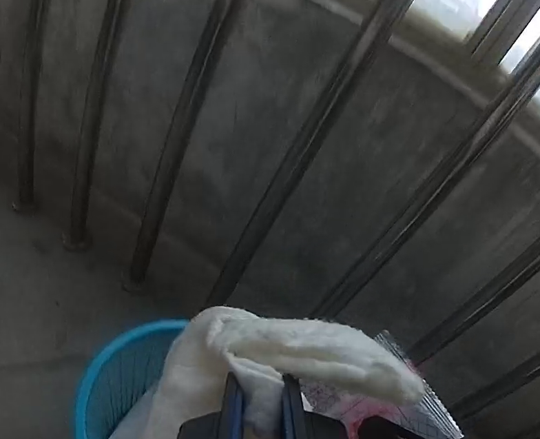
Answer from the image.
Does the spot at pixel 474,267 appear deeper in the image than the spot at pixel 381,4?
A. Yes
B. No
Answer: A
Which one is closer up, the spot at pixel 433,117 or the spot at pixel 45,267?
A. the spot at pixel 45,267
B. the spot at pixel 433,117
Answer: B
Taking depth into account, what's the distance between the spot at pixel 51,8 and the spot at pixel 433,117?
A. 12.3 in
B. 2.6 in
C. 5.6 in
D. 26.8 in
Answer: D
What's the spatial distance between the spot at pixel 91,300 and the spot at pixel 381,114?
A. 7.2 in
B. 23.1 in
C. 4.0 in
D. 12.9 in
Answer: B
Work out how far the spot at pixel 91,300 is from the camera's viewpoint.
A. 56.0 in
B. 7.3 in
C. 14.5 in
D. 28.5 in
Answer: D
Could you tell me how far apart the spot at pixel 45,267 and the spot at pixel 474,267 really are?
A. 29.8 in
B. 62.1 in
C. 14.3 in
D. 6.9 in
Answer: A
